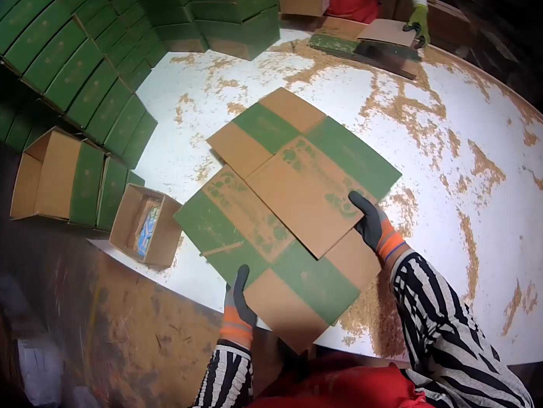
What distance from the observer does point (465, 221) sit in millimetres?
530

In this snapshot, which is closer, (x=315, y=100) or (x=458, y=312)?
(x=458, y=312)

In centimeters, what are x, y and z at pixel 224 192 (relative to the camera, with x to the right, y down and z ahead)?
(-11.2, -2.8, 55.8)

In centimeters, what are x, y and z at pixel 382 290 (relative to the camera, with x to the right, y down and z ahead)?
(26.6, 20.5, 49.9)

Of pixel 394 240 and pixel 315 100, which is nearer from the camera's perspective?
pixel 394 240

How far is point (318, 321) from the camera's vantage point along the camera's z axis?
433 millimetres

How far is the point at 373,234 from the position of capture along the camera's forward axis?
1.474 ft

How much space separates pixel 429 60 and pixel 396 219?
805mm

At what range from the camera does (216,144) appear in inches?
24.57

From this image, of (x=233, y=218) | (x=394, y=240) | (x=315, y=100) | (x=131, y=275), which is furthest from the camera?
(x=131, y=275)

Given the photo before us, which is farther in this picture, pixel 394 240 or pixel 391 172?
pixel 391 172

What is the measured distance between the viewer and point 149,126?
743 mm

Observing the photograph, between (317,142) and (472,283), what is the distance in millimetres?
604

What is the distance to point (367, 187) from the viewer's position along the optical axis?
0.498m

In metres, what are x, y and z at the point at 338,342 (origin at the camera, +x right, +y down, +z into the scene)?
(0.160, 0.333, 0.488)

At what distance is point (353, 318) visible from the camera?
500mm

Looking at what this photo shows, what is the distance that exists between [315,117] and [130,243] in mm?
627

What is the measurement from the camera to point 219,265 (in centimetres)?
50.5

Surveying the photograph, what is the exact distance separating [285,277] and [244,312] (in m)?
0.110

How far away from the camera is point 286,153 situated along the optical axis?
1.837 feet

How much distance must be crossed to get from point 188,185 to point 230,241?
259 mm

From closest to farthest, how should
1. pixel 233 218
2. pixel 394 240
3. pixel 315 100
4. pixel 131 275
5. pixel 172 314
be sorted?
1. pixel 394 240
2. pixel 233 218
3. pixel 315 100
4. pixel 172 314
5. pixel 131 275

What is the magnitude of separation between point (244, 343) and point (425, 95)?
0.966 metres
